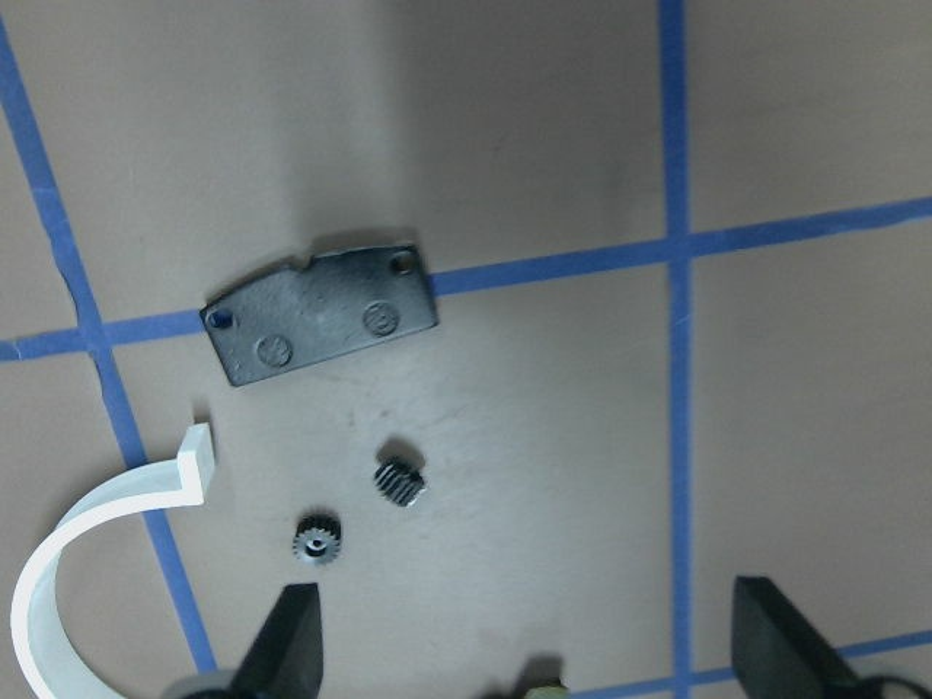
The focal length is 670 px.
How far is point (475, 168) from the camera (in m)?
0.269
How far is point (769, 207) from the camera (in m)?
0.283
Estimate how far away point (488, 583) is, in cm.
33.5
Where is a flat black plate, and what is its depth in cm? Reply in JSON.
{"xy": [321, 313], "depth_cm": 27.3}
